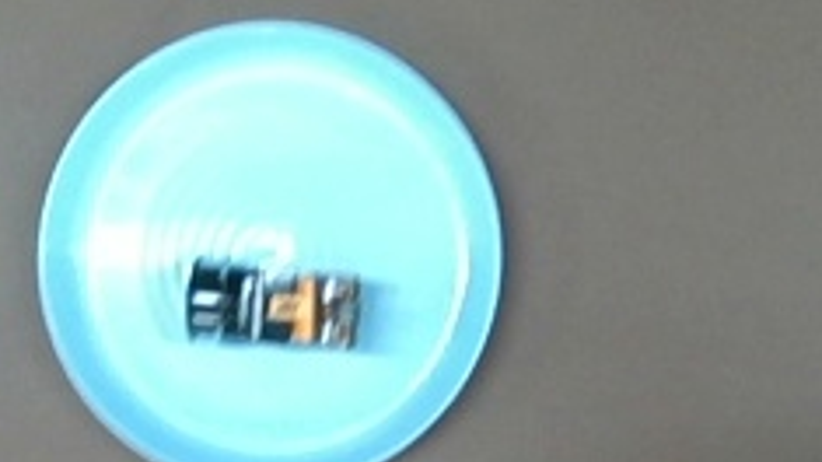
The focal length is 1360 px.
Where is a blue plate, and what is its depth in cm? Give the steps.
Position in the image: (274, 145)
Edge pixels: (40, 257), (501, 257)
Size in pixels = 501 - 40 = 461 px
Real size ~ 18.7 cm
Distance = focal length * real size / size in pixels = 1360 * 18.7 / 461 = 55.2 cm
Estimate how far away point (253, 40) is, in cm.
54.0
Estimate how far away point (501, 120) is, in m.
0.552
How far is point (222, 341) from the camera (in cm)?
55.7
